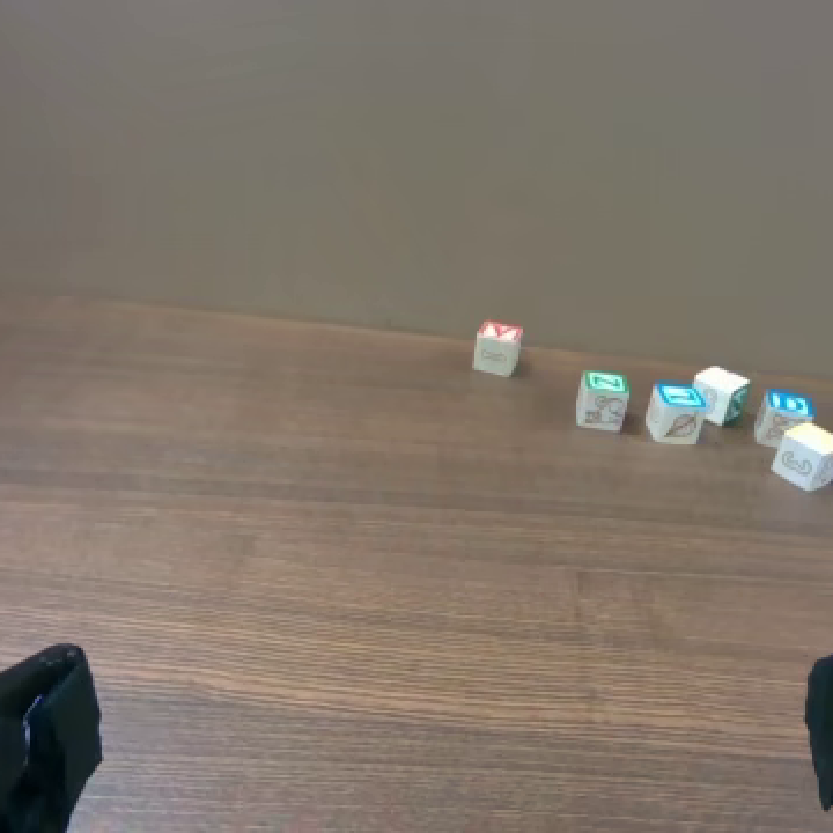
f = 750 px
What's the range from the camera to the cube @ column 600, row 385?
20.1 inches
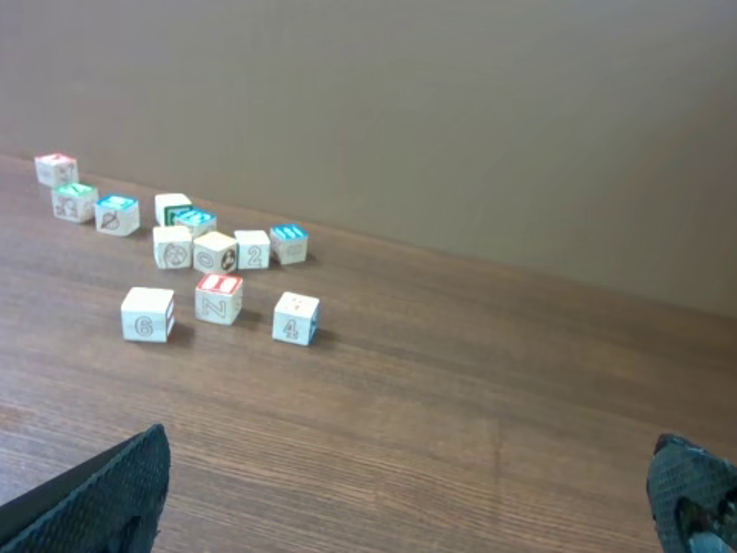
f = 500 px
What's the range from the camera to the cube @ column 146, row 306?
14.3 inches
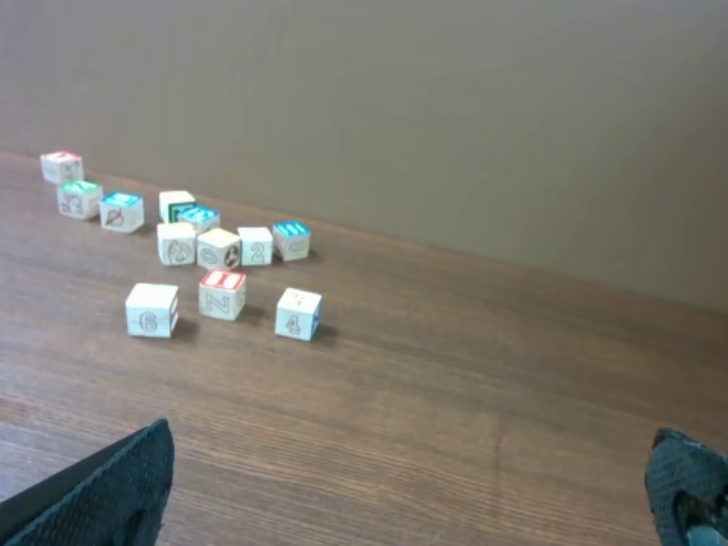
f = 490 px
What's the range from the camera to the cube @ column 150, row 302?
14.3 inches
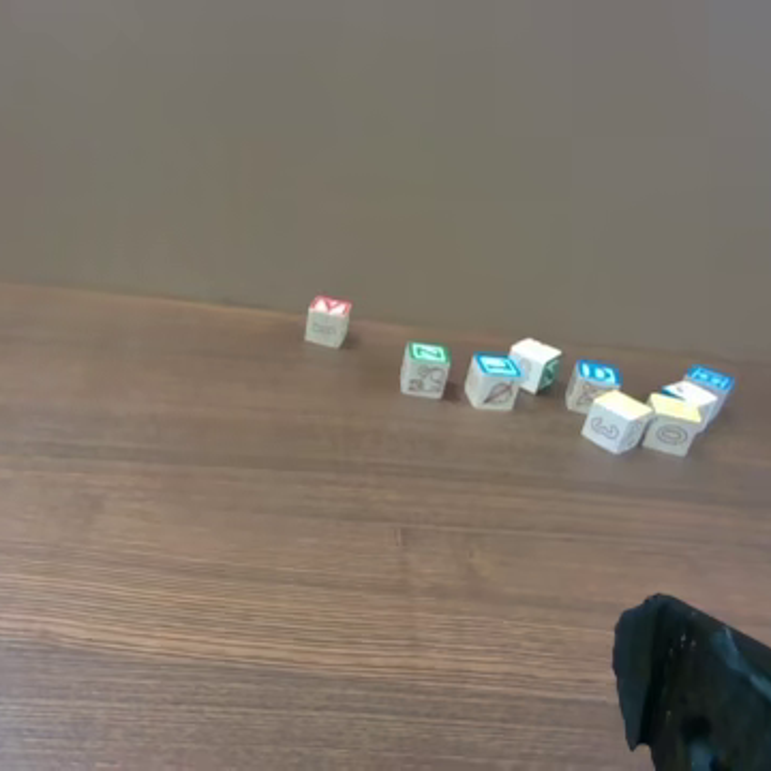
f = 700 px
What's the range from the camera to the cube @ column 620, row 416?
18.6 inches
